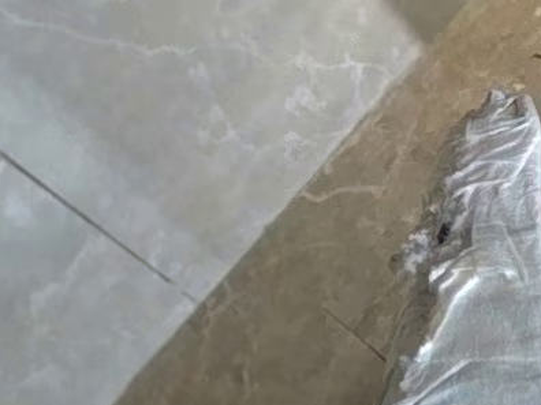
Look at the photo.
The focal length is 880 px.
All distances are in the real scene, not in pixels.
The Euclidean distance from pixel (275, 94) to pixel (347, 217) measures 141 millimeters.
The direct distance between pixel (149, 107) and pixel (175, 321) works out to 213 millimeters.
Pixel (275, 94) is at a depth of 864 millimeters.
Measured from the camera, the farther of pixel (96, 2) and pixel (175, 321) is pixel (175, 321).
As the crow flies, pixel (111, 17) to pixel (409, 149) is 282 millimeters.
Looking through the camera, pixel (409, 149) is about 816 millimeters away.
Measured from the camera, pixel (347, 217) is 822 millimeters away.
